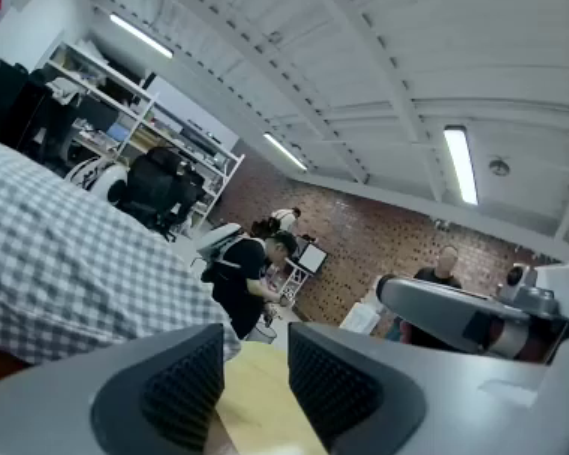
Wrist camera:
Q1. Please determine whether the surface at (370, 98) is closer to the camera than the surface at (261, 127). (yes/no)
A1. yes

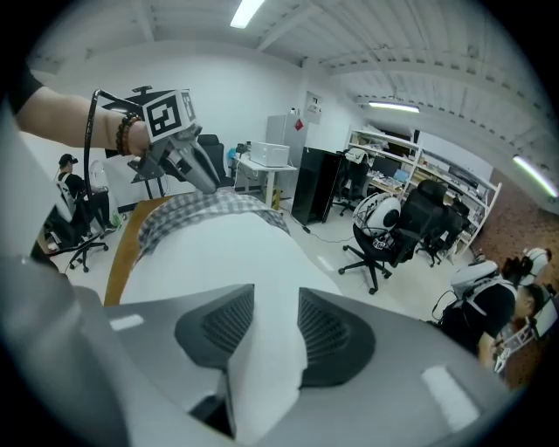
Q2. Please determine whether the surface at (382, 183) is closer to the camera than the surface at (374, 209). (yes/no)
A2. no

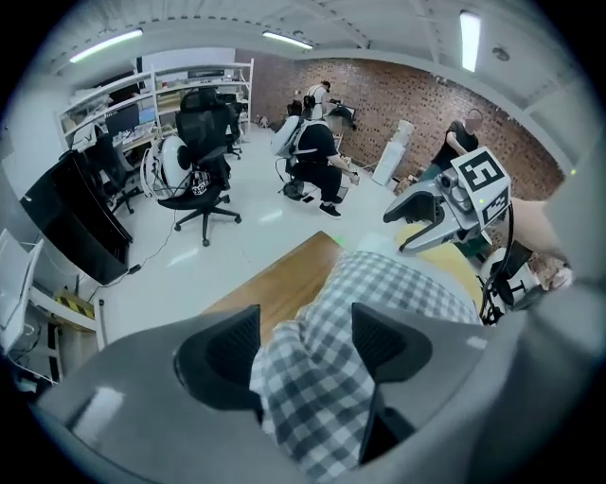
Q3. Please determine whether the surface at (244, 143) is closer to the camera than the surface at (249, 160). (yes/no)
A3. no

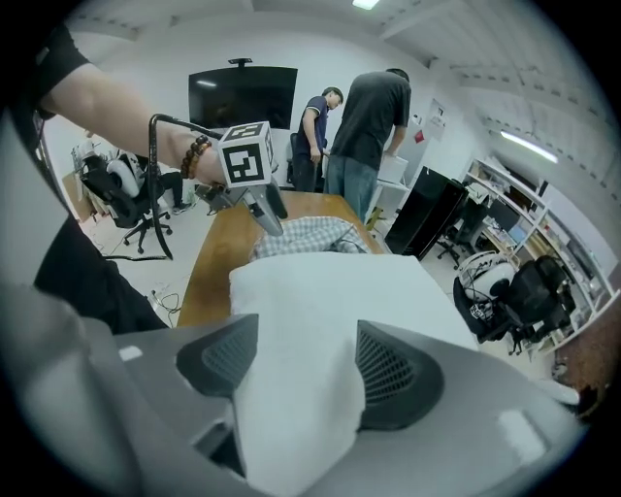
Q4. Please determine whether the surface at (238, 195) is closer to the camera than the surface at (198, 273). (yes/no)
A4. yes

